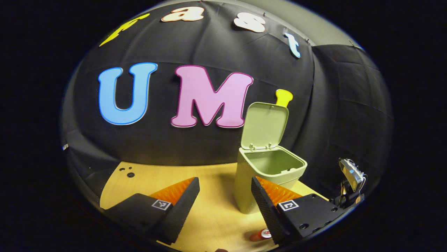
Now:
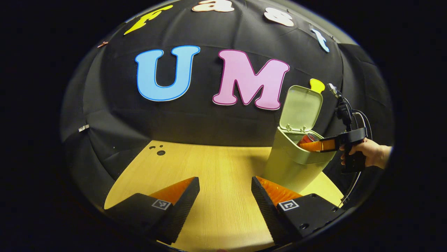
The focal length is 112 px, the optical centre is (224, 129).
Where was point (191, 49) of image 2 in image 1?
[148, 67]
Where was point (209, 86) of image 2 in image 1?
[168, 107]
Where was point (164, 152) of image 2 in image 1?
[133, 173]
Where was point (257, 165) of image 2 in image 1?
[227, 182]
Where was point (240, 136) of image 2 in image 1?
[205, 155]
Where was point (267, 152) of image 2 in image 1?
[235, 170]
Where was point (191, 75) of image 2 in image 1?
[148, 96]
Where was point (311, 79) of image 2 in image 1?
[277, 90]
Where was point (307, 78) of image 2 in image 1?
[272, 90]
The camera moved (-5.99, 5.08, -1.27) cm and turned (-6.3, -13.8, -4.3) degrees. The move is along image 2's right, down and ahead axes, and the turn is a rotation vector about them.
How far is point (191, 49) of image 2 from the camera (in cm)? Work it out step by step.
In image 1: (148, 67)
Lens distortion: too large to triangulate
Depth ≈ 34.9 cm
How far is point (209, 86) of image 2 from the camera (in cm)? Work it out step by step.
In image 1: (168, 107)
Lens distortion: too large to triangulate
Depth ≈ 46.5 cm
